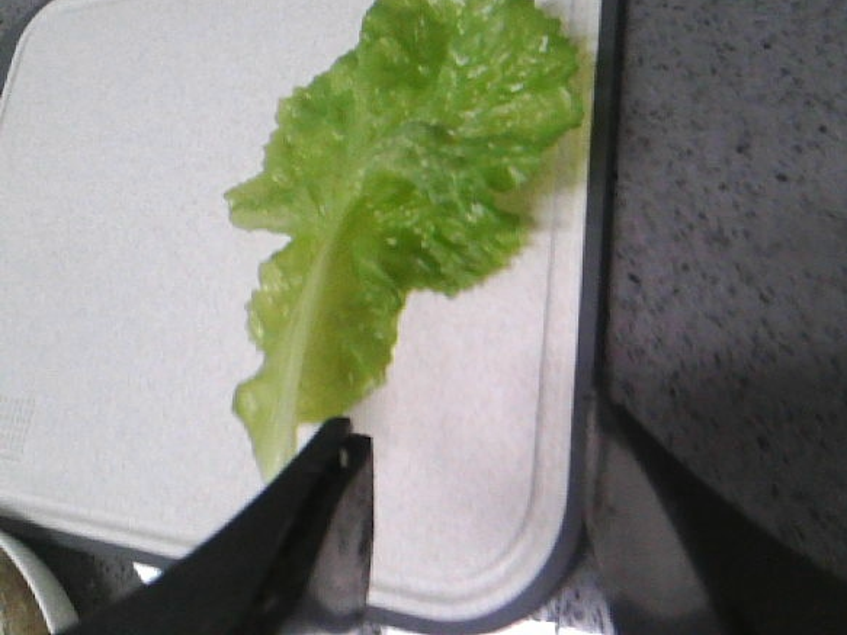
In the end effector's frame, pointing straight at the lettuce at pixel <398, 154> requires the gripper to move up.
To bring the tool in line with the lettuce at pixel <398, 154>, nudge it left.
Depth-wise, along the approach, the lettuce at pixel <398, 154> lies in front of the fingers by 12.1 cm.
